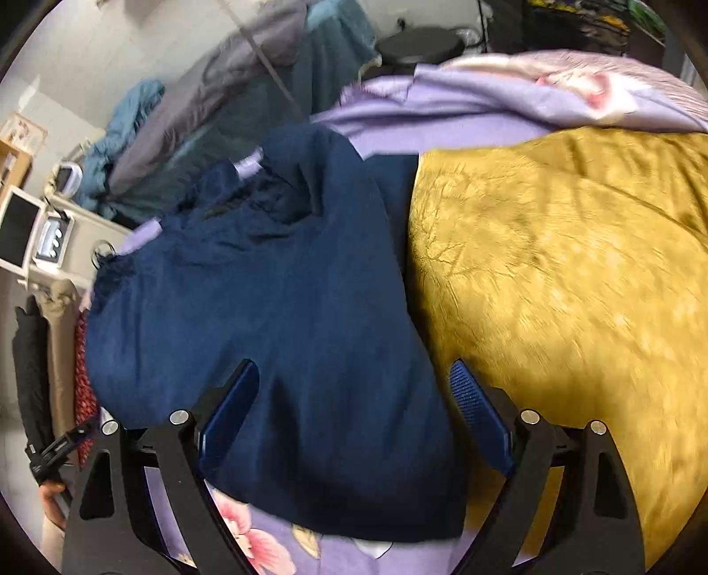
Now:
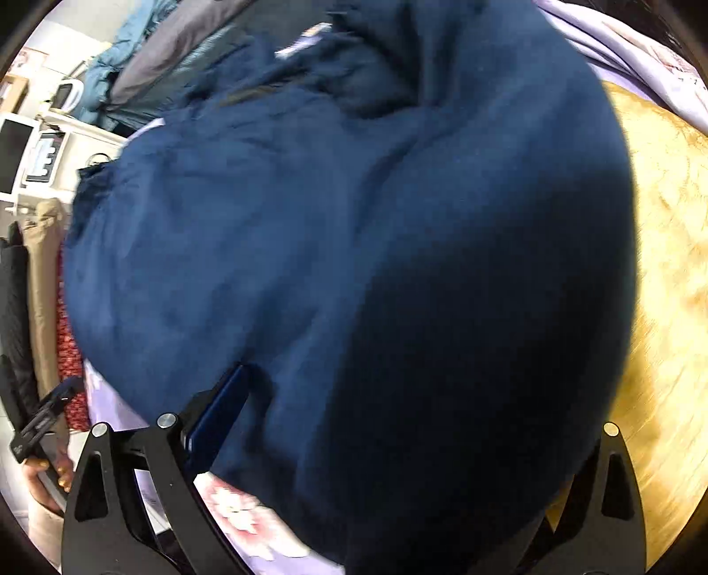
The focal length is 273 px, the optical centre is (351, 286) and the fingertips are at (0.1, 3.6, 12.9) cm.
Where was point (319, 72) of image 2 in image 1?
[258, 199]
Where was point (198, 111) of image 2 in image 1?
[189, 219]
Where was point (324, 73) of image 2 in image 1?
[261, 199]
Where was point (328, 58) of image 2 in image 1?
[262, 189]
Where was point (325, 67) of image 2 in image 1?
[261, 195]
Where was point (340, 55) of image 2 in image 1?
[269, 188]
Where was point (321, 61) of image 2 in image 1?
[259, 191]
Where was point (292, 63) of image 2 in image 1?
[243, 187]
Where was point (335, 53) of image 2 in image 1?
[266, 186]
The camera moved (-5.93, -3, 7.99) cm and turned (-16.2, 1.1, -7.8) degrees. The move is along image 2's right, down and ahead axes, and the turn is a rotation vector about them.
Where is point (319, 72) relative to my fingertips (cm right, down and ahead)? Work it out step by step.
In image 1: (258, 199)
Lens distortion: too large to triangulate
Estimated depth ≈ 15.9 cm
Right of the camera ≈ -2.4 cm
Down from the camera ≈ -16.3 cm
Offset = (right, down, depth) - fingertips = (-2.4, -16.3, 15.9) - (0.1, 3.6, 12.9) = (-2.5, -19.9, 3.0) cm
Between the fingers? no
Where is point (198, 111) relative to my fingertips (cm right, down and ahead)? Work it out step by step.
In image 1: (189, 219)
Lens distortion: too large to triangulate
Estimated depth ≈ 19.4 cm
Right of the camera ≈ -15.0 cm
Down from the camera ≈ -17.2 cm
Offset = (right, down, depth) - fingertips = (-15.0, -17.2, 19.4) - (0.1, 3.6, 12.9) = (-15.1, -20.8, 6.5) cm
Between the fingers? no
